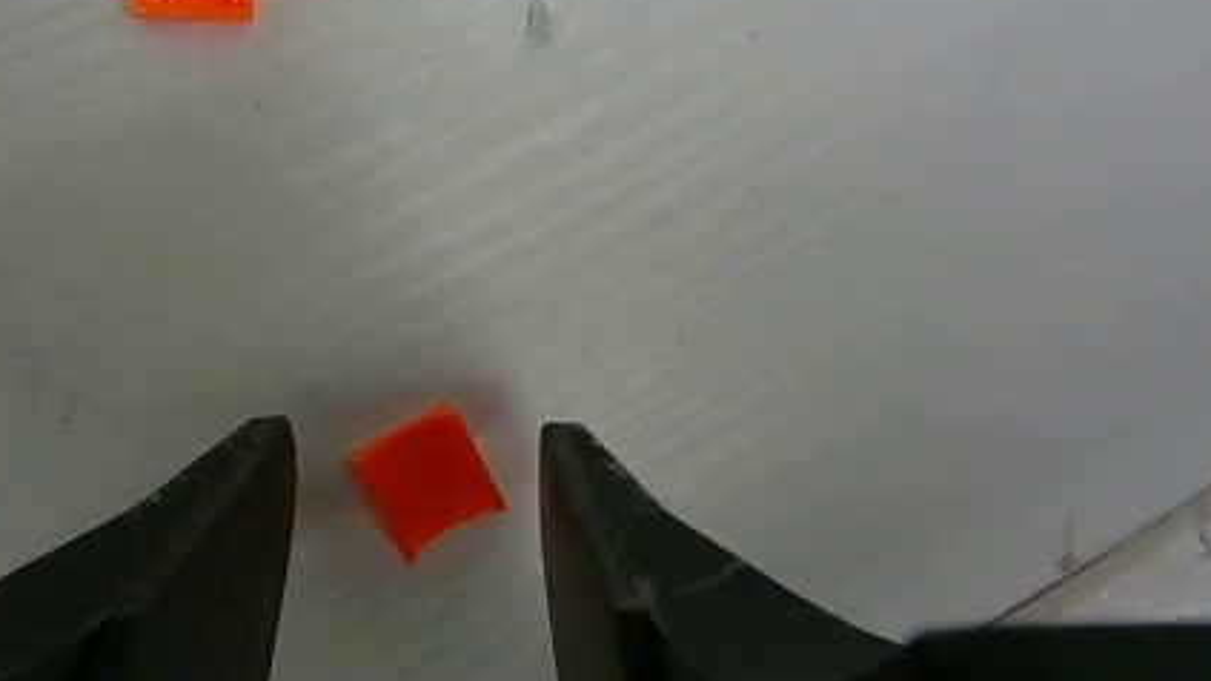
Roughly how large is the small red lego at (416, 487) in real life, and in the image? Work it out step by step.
Physical size ≈ 1.6 cm
Opposite edges: (376, 510), (479, 453)
Size in the image = √((479 - 376)² + (510 - 453)²) = 118 px
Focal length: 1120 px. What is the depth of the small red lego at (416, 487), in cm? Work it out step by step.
Depth = focal length × physical size / size in the image = 1120 × 1.6 / 118 = 15.2 cm
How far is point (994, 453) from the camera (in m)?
0.180
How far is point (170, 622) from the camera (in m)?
0.086
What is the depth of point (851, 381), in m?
0.175
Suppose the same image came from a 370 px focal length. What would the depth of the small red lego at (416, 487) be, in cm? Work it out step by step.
Depth = focal length × physical size / size in the image = 370 × 1.6 / 118 = 5.0 cm
